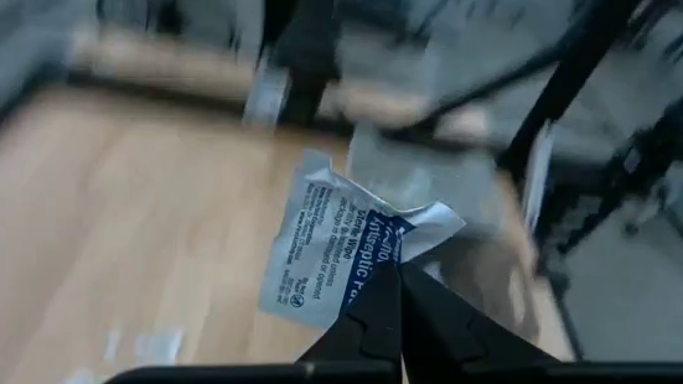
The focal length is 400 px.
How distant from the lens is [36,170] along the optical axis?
19.02 inches

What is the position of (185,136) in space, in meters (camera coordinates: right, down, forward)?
(-0.219, -0.077, 0.575)

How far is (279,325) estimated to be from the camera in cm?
41.1

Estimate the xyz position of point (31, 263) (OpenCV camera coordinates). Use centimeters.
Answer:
(-30.7, 7.1, 40.3)

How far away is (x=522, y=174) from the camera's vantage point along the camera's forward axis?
648 mm

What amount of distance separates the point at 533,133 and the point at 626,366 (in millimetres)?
649

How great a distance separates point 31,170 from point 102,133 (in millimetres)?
95

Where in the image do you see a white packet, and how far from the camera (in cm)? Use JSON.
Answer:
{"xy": [343, 254], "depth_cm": 12.3}

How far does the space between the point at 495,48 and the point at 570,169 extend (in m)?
2.579

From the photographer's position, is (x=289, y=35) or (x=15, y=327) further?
(x=289, y=35)

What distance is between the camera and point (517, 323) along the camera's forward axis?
1.335 ft

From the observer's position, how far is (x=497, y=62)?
2.806 m

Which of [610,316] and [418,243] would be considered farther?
[610,316]

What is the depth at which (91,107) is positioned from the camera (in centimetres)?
57.6

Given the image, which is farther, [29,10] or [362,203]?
[29,10]

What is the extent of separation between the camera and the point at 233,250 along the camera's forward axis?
0.461m

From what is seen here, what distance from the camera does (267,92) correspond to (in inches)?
25.58

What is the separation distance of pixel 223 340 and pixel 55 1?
2743 millimetres
